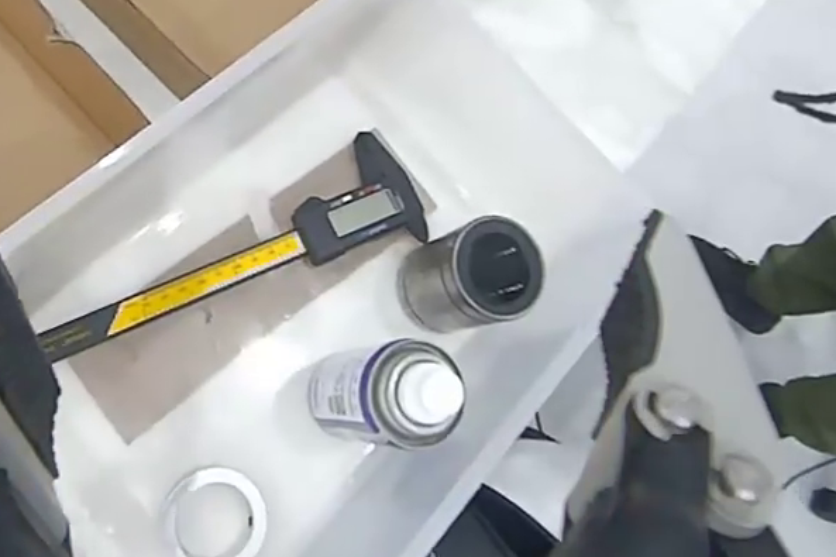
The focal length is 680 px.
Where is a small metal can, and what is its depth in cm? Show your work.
Position in the image: (401, 395)
Edges: (385, 343), (385, 443)
Apparent span = 443 - 343 = 100 px
True span: about 3.8 cm
Distance from the camera = focal length * true span / apparent span = 680 * 3.8 / 100 = 25.8 cm
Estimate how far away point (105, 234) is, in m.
0.329
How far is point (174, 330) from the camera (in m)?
0.345
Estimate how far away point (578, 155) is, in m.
0.339
